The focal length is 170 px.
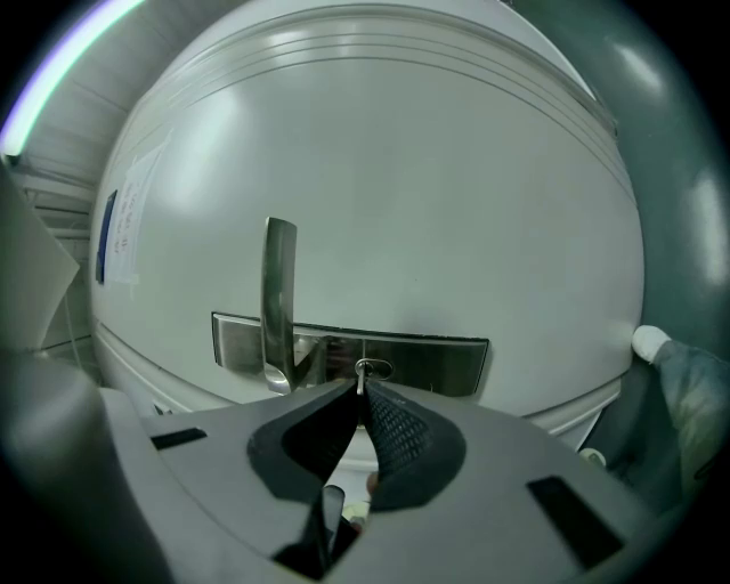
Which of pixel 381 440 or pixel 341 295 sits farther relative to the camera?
pixel 341 295

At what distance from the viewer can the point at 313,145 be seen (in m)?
0.162

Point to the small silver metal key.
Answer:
(361, 376)

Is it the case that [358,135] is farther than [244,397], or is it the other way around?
[244,397]

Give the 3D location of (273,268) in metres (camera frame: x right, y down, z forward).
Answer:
(-0.060, -0.018, 0.105)

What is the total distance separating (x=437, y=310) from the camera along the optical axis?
16.9cm

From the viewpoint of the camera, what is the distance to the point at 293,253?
12.1cm

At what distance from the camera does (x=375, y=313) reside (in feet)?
0.561

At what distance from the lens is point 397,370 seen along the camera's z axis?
16.5 cm

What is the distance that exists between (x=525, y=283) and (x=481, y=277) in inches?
2.70

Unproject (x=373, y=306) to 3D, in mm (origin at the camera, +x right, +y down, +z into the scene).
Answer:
(9, 10, 171)

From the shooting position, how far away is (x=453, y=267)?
167mm

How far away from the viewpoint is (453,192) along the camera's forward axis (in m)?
0.162

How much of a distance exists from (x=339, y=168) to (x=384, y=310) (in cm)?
16.2

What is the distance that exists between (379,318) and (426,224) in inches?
4.28

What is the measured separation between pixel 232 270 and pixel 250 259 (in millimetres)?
29

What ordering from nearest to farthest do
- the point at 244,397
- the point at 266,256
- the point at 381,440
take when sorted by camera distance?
the point at 381,440, the point at 266,256, the point at 244,397

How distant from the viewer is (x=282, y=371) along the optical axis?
11.4cm
